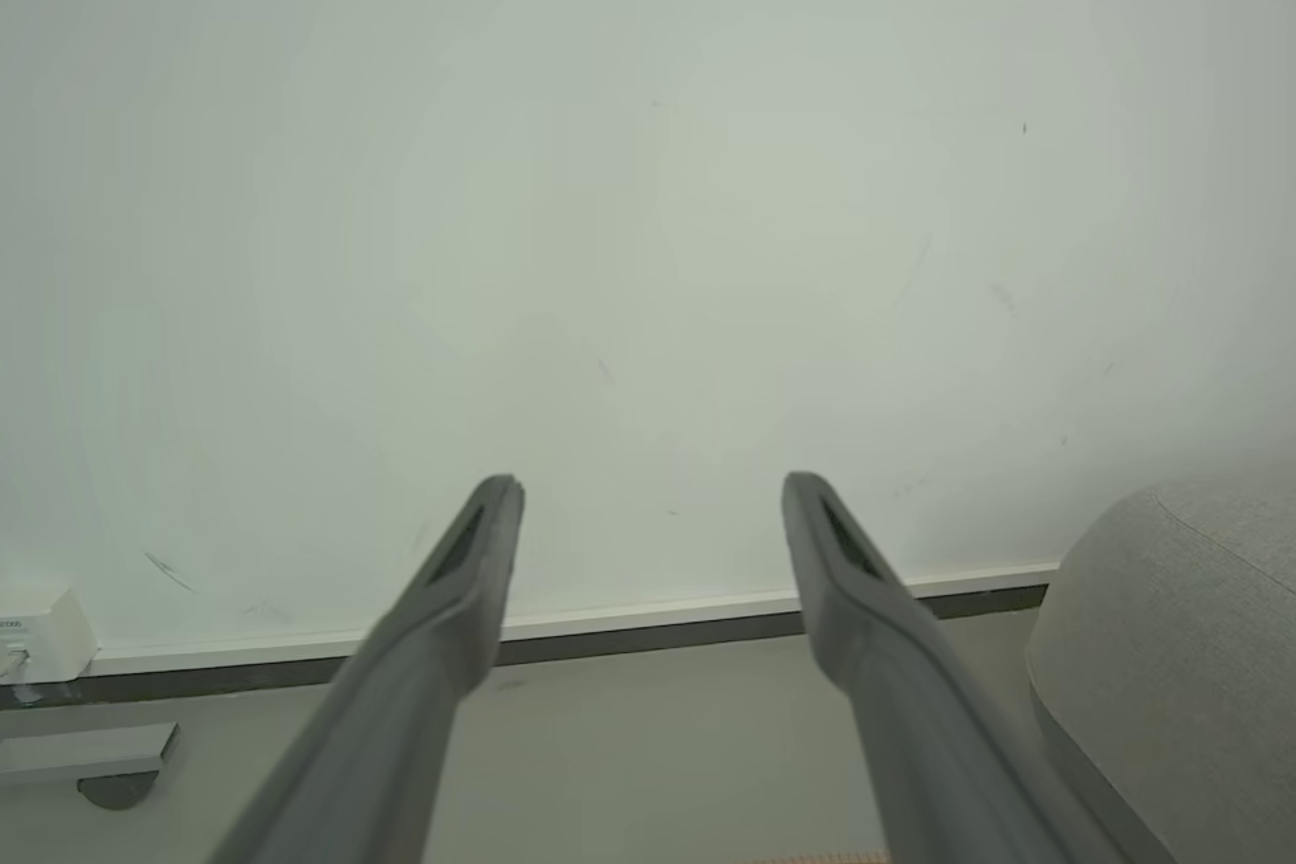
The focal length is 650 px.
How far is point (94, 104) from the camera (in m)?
0.494
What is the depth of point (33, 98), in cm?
48.6
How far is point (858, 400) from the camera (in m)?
0.712
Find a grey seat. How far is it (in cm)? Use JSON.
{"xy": [1256, 653], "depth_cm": 41.8}
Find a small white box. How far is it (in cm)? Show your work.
Pixel: (27, 616)
Opposite edges: (6, 586), (54, 682)
Apparent size = sqrt((54 - 6)^2 + (682 - 586)^2) = 107 px
Physical size: about 11.2 cm
Distance = focal length * physical size / apparent size = 650 * 11.2 / 107 = 68.0 cm
